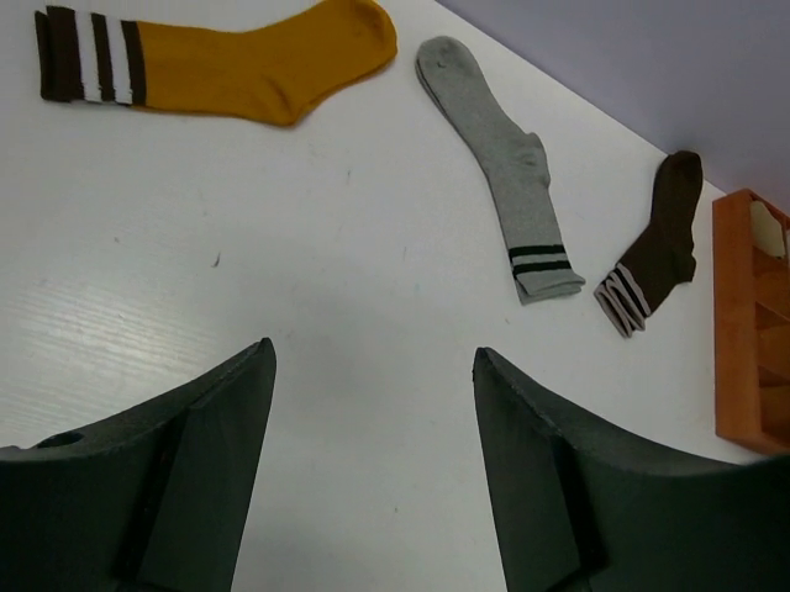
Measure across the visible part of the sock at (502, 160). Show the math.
Actual size ≈ 30.3 cm
Edges: (446, 37), (564, 295)
Size in pixels = √((564 − 446)² + (295 − 37)²) = 284 px
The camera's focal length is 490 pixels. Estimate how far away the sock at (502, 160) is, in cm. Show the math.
Depth = focal length × actual size / size in pixels = 490 × 30.3 / 284 = 52.3 cm
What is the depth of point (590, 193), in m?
0.58
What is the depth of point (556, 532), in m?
0.07
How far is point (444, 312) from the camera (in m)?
0.45
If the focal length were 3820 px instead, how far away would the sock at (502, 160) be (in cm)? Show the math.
Depth = focal length × actual size / size in pixels = 3820 × 30.3 / 284 = 407.6 cm
